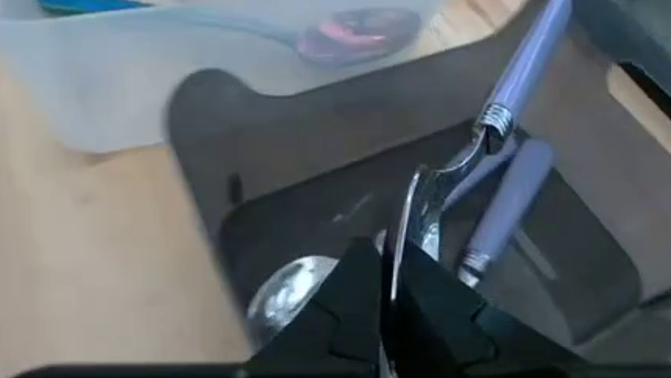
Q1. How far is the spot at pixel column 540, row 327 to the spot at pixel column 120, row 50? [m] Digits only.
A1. 0.205

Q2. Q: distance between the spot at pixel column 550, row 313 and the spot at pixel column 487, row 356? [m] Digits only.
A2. 0.182

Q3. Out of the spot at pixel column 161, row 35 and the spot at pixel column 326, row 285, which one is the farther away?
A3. spot at pixel column 161, row 35

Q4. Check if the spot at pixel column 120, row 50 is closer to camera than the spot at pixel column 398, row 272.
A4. no

